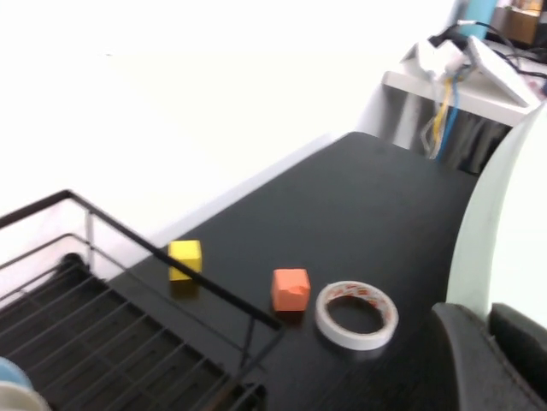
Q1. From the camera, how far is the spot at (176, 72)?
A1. The depth is 67.9 centimetres.

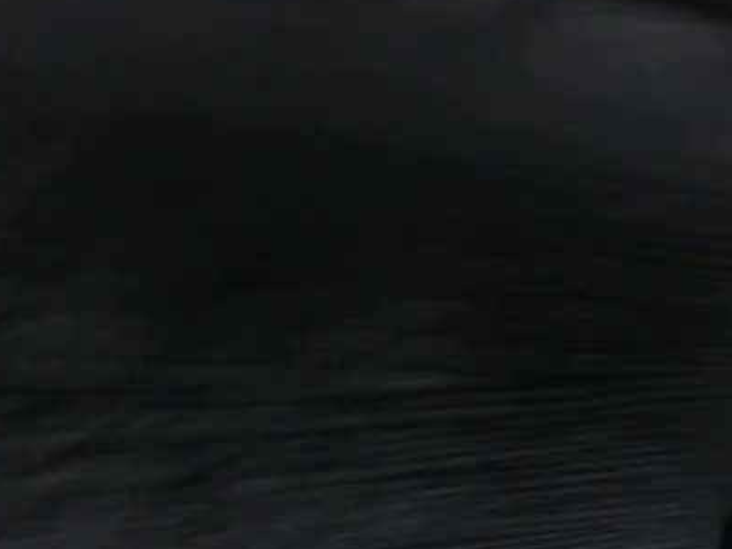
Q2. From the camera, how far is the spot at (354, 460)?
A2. The depth is 31.9 centimetres.

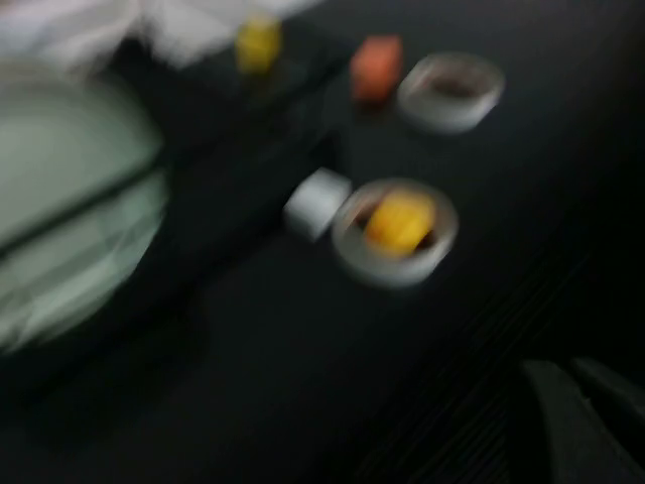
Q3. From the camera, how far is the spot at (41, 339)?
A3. The depth is 44.3 centimetres.

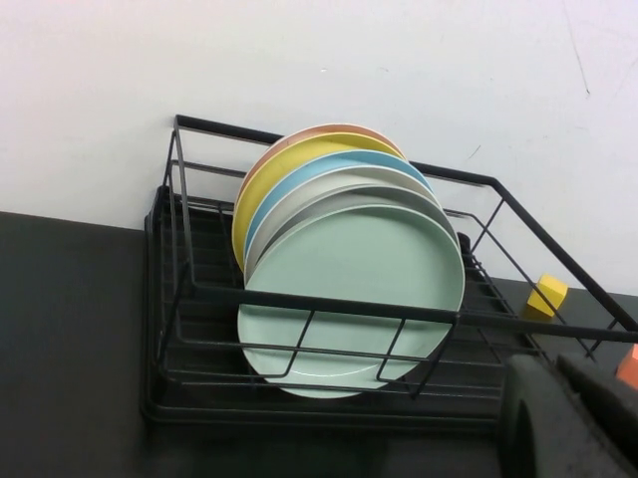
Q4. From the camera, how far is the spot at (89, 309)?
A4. The depth is 56.9 centimetres.

